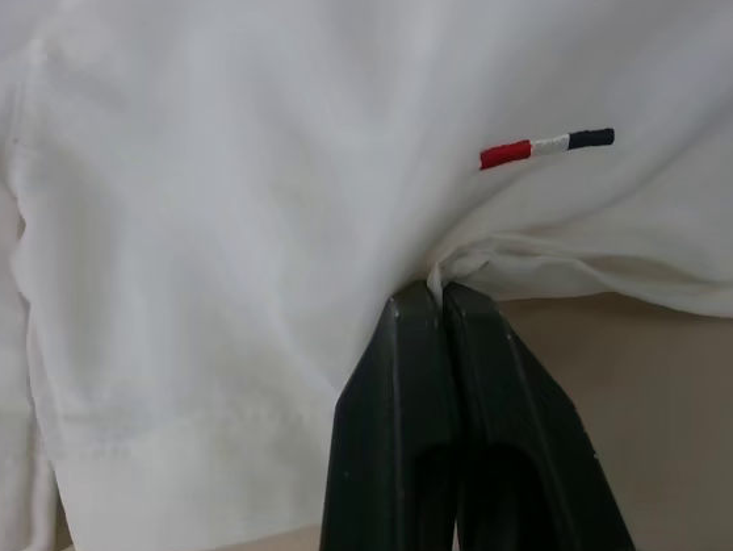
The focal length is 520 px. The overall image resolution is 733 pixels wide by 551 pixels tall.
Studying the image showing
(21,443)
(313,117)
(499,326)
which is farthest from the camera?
(21,443)

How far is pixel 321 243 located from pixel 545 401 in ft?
0.177

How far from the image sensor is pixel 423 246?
0.087 meters

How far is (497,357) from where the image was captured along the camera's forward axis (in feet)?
0.223

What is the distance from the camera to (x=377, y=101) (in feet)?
0.315

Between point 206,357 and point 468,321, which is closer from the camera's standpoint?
point 468,321

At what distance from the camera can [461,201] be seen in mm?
88

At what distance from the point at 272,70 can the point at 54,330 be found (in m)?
0.092

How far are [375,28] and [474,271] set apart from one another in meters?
0.049

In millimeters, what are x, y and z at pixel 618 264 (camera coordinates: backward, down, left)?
(-90, -2, -45)

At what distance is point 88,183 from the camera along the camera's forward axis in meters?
0.140

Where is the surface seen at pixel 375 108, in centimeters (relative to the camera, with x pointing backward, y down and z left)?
(-9.7, -3.1, -0.2)

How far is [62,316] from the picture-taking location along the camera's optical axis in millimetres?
140

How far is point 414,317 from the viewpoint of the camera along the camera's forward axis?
0.249 ft

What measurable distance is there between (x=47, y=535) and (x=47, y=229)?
0.280 ft

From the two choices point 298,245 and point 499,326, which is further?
point 298,245

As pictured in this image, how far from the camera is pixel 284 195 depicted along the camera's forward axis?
0.107m

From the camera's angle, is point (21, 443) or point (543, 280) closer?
point (543, 280)

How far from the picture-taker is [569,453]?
0.059 m

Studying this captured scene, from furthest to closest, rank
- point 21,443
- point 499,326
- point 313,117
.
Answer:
point 21,443 → point 313,117 → point 499,326

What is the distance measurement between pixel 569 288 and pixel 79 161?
129 mm

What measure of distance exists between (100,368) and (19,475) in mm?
45

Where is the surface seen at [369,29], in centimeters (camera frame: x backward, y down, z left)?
(-9.7, -4.6, -0.1)
